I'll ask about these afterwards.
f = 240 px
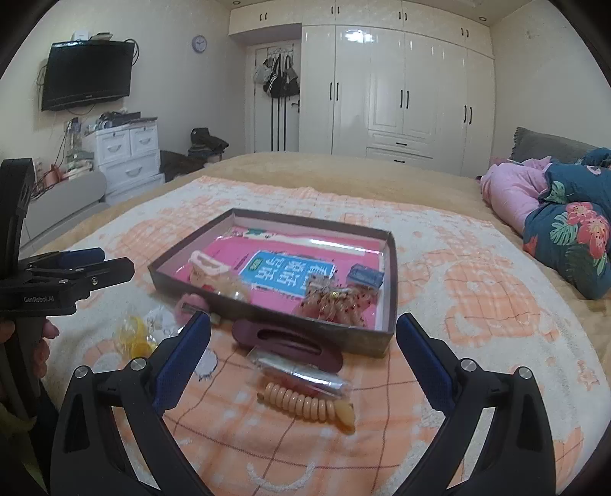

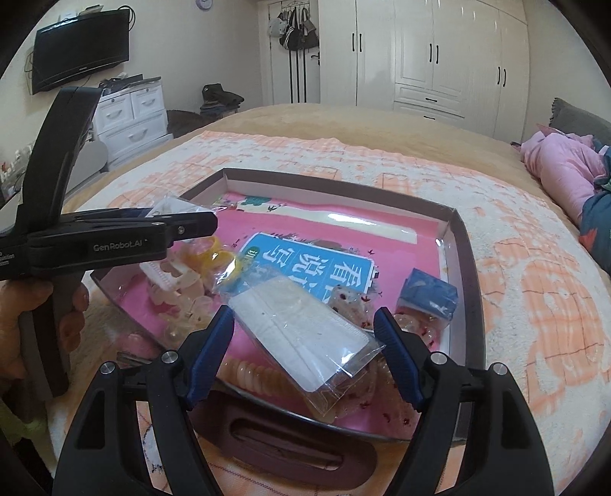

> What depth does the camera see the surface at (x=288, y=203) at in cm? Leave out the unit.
28.4
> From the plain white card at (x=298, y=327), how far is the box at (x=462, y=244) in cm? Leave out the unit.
17.2
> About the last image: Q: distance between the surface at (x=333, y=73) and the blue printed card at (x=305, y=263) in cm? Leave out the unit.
256.3
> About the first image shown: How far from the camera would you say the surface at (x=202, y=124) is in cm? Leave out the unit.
219.6
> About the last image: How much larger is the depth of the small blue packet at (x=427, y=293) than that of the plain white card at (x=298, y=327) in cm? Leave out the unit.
3.6
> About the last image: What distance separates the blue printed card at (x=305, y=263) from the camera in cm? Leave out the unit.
20.5
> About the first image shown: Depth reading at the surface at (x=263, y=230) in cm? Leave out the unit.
43.6
